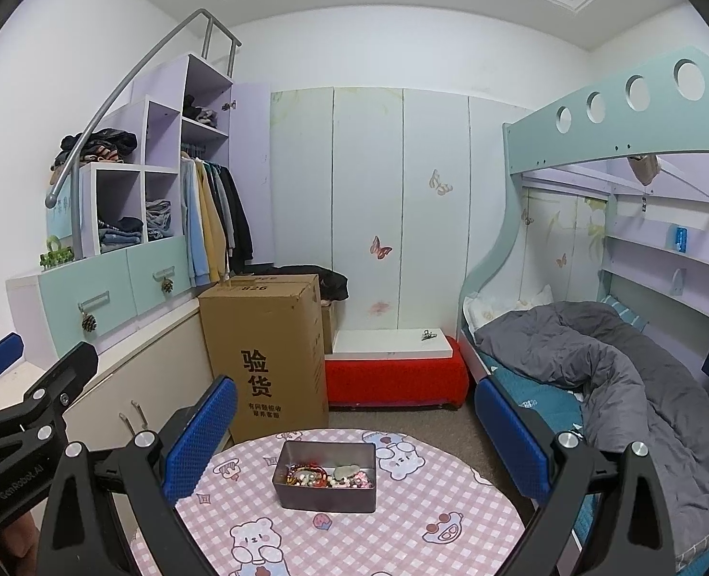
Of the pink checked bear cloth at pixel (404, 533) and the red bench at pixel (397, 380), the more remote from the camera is the red bench.
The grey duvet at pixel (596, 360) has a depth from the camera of 81 cm.
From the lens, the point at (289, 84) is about 145 cm away.
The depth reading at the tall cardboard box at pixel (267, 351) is 109 cm.
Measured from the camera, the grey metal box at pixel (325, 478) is 40 cm away.
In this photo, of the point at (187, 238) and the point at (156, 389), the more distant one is the point at (187, 238).
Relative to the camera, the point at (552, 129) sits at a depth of 95 cm.
